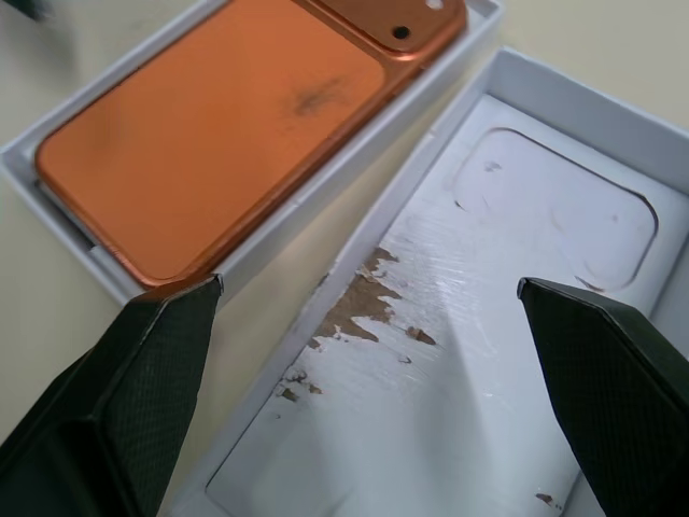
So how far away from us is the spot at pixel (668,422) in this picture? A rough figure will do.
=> The camera is 6 cm from the spot at pixel (668,422).
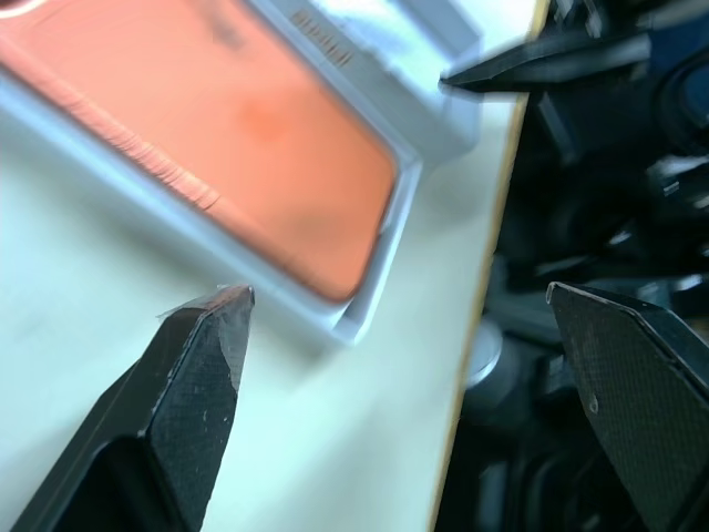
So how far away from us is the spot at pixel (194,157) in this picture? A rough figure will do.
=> The camera is 12 cm from the spot at pixel (194,157).
